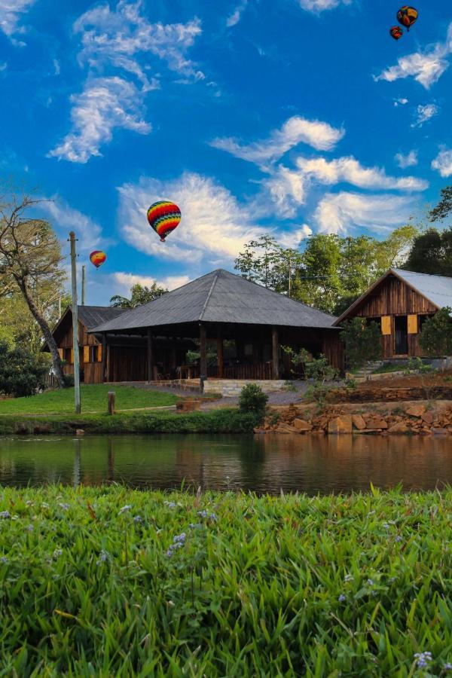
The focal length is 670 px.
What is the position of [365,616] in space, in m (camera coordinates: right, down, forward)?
(0.66, 1.32, 3.18)

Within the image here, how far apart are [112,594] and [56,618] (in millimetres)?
296

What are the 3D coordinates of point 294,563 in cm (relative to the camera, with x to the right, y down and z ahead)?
(39, 126, 376)

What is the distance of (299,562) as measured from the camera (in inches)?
152

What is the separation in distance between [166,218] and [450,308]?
18.7 meters

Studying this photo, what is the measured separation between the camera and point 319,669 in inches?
105

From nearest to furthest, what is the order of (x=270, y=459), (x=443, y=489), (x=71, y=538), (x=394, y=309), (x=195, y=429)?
(x=71, y=538) < (x=443, y=489) < (x=270, y=459) < (x=195, y=429) < (x=394, y=309)

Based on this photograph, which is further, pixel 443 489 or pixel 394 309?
pixel 394 309

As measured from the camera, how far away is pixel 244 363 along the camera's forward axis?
40.2 metres

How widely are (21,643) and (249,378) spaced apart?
3179 centimetres

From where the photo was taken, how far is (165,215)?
42469mm

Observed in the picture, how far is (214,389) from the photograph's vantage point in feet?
106

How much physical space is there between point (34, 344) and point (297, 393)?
37.5 m

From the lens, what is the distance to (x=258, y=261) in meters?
59.8

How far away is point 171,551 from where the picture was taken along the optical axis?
12.8 feet

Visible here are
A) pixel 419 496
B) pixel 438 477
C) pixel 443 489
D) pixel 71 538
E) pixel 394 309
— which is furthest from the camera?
pixel 394 309

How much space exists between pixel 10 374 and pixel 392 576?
3255 cm

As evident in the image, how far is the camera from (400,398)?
25.5 metres

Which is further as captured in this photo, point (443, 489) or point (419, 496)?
point (443, 489)

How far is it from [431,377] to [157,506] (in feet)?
81.3

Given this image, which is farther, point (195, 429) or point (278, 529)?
point (195, 429)

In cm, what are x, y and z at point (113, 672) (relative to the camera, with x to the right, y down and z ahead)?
(-46, 136, 274)

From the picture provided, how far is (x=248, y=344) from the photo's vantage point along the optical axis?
41.3m
